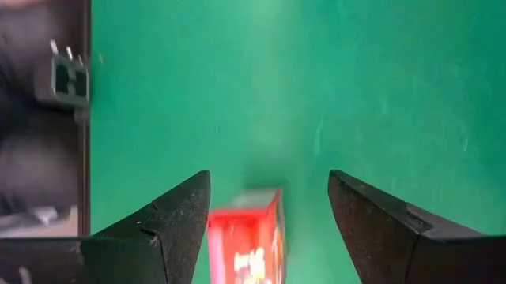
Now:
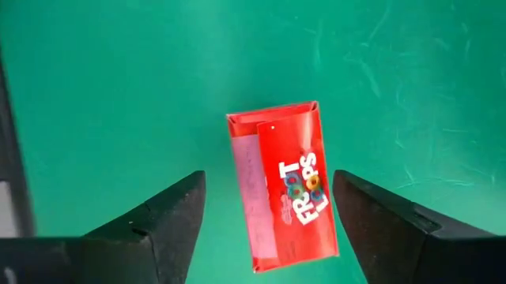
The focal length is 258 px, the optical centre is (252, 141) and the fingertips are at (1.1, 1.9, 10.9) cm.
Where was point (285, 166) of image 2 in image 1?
[240, 258]
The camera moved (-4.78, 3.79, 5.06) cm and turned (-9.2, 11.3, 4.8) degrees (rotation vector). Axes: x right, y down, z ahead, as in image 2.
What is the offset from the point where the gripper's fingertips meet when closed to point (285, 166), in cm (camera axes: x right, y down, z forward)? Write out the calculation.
Match in image 1: (240, 258)
Lens distortion: small
With the camera's turn undone = (240, 258) rotated by (9.2, -11.3, -4.8) degrees = (198, 216)
Shift in x = 198 − 285 = -87 px
Pixels from centre = 198 − 252 = -54 px
Depth = (focal length × move right − pixels from centre × move ahead) / shift = (258 × (-4.78) − (-54) × 5.06) / (-87) = (-1233.24 − (-273.24)) / (-87) = -960 / (-87) = 11.0 cm
Right of the camera = (x − centre x) × depth / focal length = (285 − 252) × 11.0 / 258 = 1.4 cm
Down from the camera = (y − centre y) × depth / focal length = (166 − 141) × 11.0 / 258 = 1.1 cm
Offset = (right, down, depth) − fingertips = (1.4, 1.1, 11.0) − (1.1, 1.9, 10.9) = (0.3, -0.8, 0.1) cm
Between the fingers? yes
